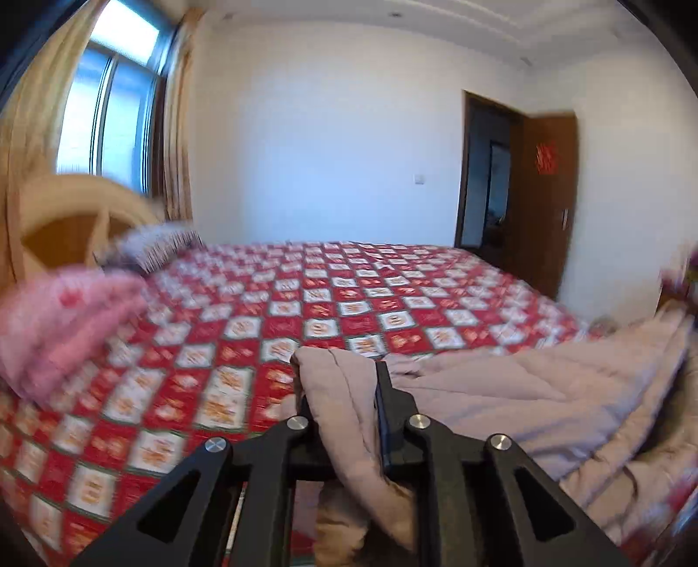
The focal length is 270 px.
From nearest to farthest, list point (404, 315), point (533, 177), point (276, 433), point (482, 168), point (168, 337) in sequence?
1. point (276, 433)
2. point (168, 337)
3. point (404, 315)
4. point (533, 177)
5. point (482, 168)

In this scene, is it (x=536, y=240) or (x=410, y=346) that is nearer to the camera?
(x=410, y=346)

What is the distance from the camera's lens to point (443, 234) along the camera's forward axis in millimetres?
2496

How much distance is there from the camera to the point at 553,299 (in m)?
2.08

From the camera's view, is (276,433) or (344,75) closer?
(276,433)

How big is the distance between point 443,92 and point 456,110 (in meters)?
0.23

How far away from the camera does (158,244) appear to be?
995 mm

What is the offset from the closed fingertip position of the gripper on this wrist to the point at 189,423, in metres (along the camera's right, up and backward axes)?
(-0.249, -0.155, -0.197)

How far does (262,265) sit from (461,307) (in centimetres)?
78.5

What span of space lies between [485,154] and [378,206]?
3.00m

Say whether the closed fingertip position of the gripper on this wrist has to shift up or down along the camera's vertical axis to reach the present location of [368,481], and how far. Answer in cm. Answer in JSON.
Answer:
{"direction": "down", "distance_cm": 1.8}

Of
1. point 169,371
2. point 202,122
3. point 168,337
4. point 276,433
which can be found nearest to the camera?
point 276,433

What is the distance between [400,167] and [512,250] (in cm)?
161.6

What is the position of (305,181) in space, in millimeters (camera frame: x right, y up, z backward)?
(-389, 998, -2067)

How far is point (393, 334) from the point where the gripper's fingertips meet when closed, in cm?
50.2

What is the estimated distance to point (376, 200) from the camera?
2.26 metres

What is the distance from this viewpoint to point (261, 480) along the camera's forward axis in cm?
5.4

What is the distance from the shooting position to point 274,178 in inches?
78.43

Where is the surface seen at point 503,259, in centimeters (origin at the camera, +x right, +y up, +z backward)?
(181.8, 49.1, -282.9)

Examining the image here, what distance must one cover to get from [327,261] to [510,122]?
292.2 cm

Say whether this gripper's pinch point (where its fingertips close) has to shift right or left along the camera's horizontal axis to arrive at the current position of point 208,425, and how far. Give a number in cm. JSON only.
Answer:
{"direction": "left", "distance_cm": 21.6}

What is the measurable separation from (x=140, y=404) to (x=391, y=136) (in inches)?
97.33

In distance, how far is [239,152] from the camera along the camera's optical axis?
1822 mm

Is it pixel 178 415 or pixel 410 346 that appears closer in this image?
pixel 178 415

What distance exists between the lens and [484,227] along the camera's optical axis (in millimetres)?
4207

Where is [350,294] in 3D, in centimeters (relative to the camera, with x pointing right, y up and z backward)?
(-0.4, 1.9, -83.6)

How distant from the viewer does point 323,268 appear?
1.05m
